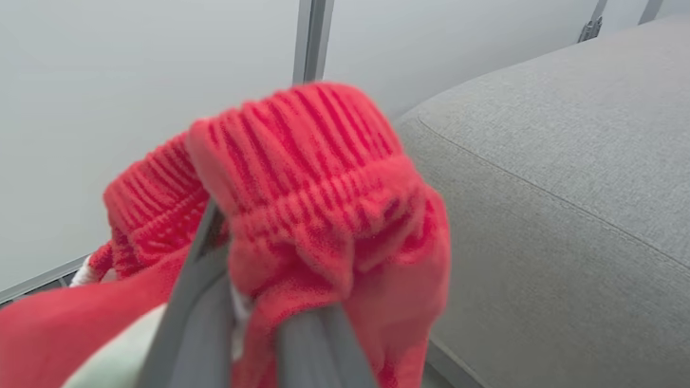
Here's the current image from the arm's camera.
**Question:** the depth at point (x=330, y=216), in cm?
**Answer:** 7.6 centimeters

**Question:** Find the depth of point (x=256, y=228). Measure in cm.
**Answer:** 7.4 centimeters

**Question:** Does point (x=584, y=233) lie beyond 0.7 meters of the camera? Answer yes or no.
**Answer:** no

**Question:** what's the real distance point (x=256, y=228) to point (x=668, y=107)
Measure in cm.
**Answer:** 59.1 centimeters

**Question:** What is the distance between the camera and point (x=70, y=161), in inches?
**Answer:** 21.3 inches

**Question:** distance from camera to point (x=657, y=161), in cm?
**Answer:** 45.4 centimeters

